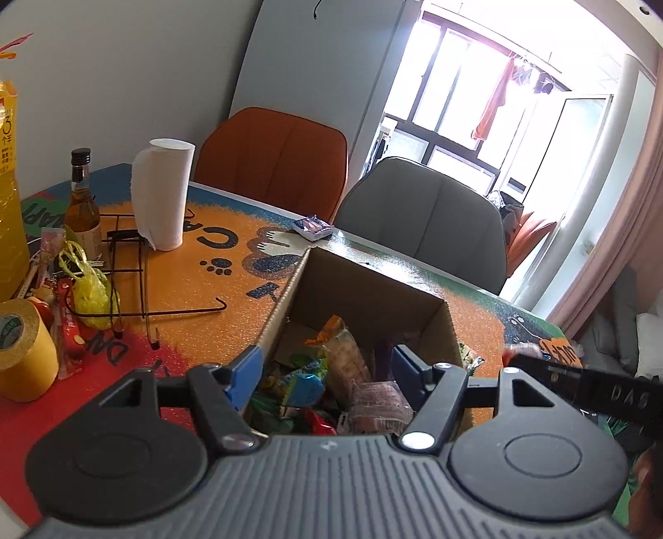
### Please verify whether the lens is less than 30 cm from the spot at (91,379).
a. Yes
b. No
a. Yes

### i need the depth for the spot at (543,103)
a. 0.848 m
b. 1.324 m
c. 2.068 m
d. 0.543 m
c. 2.068 m

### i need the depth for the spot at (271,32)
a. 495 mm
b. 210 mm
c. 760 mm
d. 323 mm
c. 760 mm

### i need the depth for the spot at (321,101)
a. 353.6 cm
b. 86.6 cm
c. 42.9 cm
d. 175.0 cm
b. 86.6 cm

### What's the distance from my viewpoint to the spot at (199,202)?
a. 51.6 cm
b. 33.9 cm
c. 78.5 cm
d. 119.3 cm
a. 51.6 cm

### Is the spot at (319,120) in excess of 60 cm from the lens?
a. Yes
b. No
a. Yes

